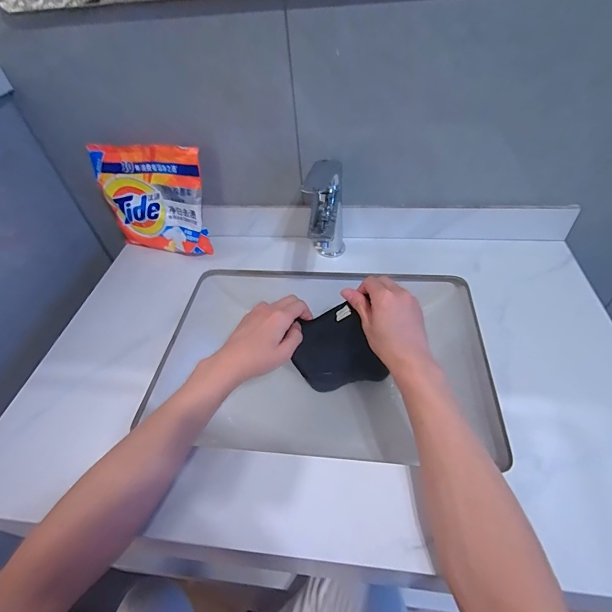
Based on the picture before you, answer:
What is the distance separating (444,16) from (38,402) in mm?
700

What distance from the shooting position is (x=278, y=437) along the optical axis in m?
0.534

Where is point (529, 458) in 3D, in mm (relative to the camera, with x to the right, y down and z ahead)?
(239, 163, 385)

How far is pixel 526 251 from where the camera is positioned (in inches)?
23.17

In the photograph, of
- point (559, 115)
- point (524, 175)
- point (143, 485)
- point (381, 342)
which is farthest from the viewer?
point (524, 175)

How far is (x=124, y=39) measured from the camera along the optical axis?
48.1 cm

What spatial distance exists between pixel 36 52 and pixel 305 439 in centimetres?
68.3

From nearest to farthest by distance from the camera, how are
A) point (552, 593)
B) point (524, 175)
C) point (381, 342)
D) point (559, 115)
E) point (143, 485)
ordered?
point (552, 593) < point (143, 485) < point (381, 342) < point (559, 115) < point (524, 175)

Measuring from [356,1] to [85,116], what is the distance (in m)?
0.460

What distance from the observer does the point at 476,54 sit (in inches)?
17.54

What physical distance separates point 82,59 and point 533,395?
0.762m

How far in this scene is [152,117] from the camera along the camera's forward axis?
0.581 meters

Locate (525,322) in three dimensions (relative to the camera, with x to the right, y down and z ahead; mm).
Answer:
(302, 22, 490)

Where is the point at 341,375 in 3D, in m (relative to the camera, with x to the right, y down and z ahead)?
(0.058, 0.111, 0.579)

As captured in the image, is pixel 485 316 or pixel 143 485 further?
pixel 485 316

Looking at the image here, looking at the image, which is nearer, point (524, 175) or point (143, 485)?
point (143, 485)

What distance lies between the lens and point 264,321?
455 millimetres

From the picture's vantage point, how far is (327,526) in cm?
36.4

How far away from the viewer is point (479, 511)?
0.992 feet

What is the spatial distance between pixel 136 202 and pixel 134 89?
6.76 inches

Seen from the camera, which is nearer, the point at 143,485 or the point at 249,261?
the point at 143,485

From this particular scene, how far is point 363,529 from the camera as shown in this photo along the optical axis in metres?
0.358

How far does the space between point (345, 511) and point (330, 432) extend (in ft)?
0.551
